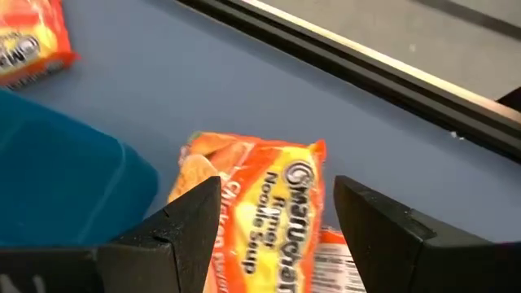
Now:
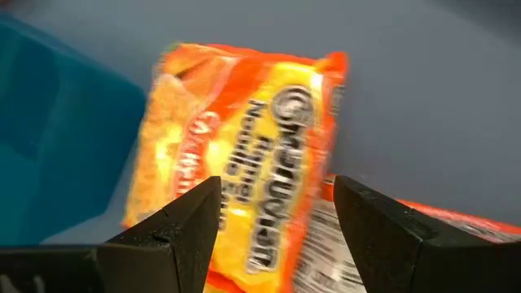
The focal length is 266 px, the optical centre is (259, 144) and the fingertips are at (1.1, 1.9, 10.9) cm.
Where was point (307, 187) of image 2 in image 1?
[313, 231]
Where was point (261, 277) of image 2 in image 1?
out of view
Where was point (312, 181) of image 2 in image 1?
[315, 226]
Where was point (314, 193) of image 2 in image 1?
[317, 236]
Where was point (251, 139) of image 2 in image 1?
[269, 199]
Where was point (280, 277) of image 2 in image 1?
out of view
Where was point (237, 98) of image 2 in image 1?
[256, 171]
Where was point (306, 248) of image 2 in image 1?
[313, 285]
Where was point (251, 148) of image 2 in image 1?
[270, 206]
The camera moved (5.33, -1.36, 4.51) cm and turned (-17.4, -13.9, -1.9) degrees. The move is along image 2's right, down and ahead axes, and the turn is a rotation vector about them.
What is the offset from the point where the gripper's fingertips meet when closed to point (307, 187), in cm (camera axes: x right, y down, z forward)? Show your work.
In image 1: (313, 231)
Lens distortion: small
With the camera's turn undone = (313, 231) rotated by (17.4, 13.9, 1.9) degrees = (379, 153)
Disparity in x = 379 - 307 = 72 px
Pixels from centre = 379 - 259 = 120 px
Depth = (focal length * move right - pixels from centre * move ahead) / disparity = (266 * 5.33 - 120 * 4.51) / 72 = (1417.78 - 541.2) / 72 = 876.58 / 72 = 12.2 cm
Right of the camera = (x - centre x) * depth / focal length = (307 - 259) * 12.2 / 266 = 2.2 cm
Down from the camera = (y - centre y) * depth / focal length = (187 - 144) * 12.2 / 266 = 2.0 cm
Offset = (right, down, depth) - fingertips = (2.2, 2.0, 12.2) - (1.1, 1.9, 10.9) = (1.1, 0.1, 1.3) cm
Is that point where the fingertips would close? maybe
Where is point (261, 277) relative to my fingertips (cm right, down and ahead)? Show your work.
In image 1: out of view, so can't triangulate
Estimated depth: about 12.6 cm
Right of the camera = (x - centre x) * depth / focal length = (261 - 259) * 12.6 / 266 = 0.1 cm
Down from the camera = (y - centre y) * depth / focal length = (277 - 144) * 12.6 / 266 = 6.3 cm
Offset = (right, down, depth) - fingertips = (0.1, 6.3, 12.6) - (1.1, 1.9, 10.9) = (-1.0, 4.4, 1.7) cm
Is that point where the fingertips would close? no
